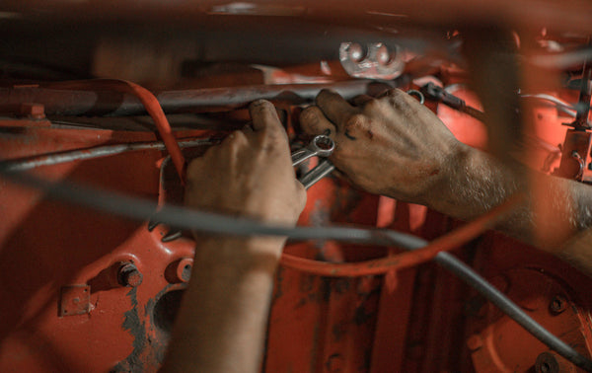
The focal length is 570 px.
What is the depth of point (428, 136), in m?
0.531
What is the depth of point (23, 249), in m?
0.430
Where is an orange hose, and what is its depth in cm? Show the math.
Position in the image: (406, 257)
Opposite edges: (281, 264), (522, 199)
Size in the image = sqrt((522 - 281)**2 + (264 - 199)**2) = 250 px
Real size ~ 20.0 cm
Depth = focal length * real size / size in the image = 570 * 20.0 / 250 = 45.6 cm
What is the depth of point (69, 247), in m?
0.450
